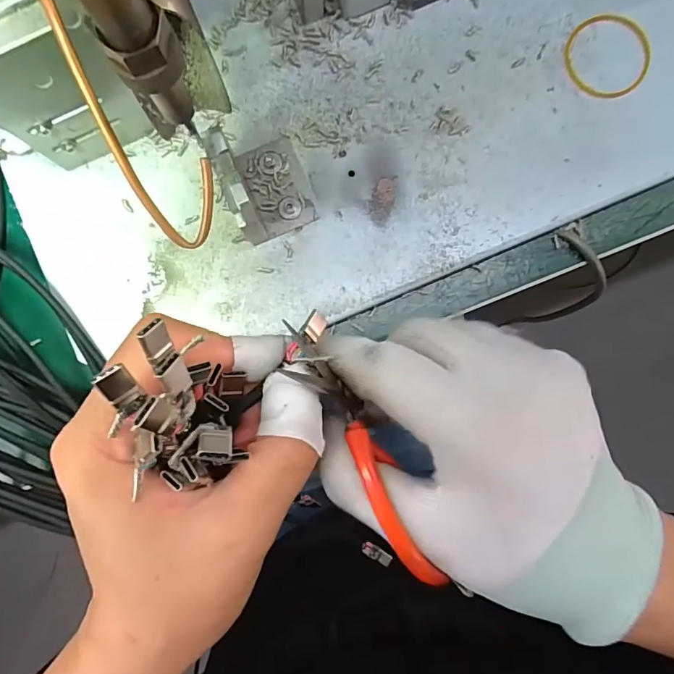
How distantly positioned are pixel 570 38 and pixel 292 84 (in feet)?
0.520

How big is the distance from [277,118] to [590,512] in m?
0.243

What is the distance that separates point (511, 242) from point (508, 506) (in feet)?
0.536

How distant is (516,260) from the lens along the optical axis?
27.1cm

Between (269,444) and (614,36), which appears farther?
(614,36)

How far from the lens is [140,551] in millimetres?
136

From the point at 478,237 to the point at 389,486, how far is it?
0.514 feet

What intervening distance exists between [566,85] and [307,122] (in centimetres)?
14.6

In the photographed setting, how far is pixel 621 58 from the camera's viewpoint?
0.262 m

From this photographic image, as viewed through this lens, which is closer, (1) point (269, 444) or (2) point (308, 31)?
(1) point (269, 444)

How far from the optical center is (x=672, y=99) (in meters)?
0.262

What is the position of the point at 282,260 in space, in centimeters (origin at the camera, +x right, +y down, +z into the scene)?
(-3.0, -4.3, 25.9)

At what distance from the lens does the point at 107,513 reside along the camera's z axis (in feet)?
0.440

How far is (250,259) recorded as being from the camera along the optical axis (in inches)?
10.20

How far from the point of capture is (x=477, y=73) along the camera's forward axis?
0.264 meters

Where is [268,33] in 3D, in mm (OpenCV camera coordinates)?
(-38, -171, 265)

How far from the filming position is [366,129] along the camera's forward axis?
0.863ft

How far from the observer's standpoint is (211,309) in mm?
257

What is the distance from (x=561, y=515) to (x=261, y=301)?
17.5 centimetres

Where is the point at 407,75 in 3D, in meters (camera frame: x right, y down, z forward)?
(0.040, -0.147, 0.264)
